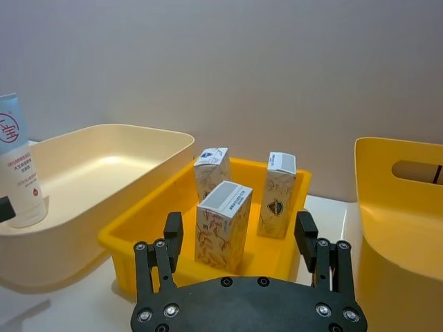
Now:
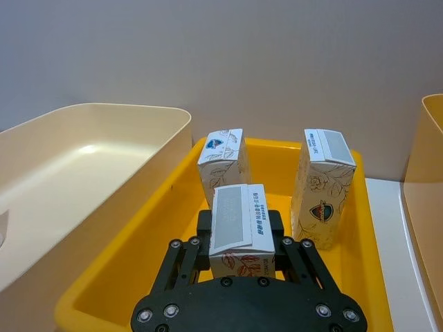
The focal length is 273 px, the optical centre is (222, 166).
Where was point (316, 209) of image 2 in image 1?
[272, 205]
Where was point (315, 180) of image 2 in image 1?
[271, 183]
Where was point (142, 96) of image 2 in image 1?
[158, 122]
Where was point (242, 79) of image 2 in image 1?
[234, 115]
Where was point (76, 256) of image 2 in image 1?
[106, 217]
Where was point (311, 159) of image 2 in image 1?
[268, 168]
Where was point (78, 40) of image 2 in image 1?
[116, 77]
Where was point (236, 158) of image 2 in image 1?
[219, 163]
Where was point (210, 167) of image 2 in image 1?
[201, 168]
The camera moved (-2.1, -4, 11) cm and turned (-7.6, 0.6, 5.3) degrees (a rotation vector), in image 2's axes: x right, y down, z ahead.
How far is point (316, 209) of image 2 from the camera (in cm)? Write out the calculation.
Match in image 1: (272, 205)
Lens distortion: small
Corrected for the turn = (272, 205) rotated by (7.6, -0.6, -5.3) degrees = (270, 164)
Shift in x = 270 - 316 = -46 px
Pixels from centre = 270 - 222 = 48 px
Depth = (focal length * move right - pixels from centre * move ahead) / shift = (273 * (-2.1) - 48 * 11) / (-46) = (-573.3 - 528) / (-46) = -1101.3 / (-46) = 23.9 cm
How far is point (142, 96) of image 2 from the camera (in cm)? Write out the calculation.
Match in image 1: (158, 122)
Lens distortion: small
Corrected for the turn = (158, 122) rotated by (7.6, -0.6, -5.3) degrees = (147, 90)
Shift in y = 90 - 96 = -6 px, too small to triangulate
Depth by eye ~ 42.3 cm
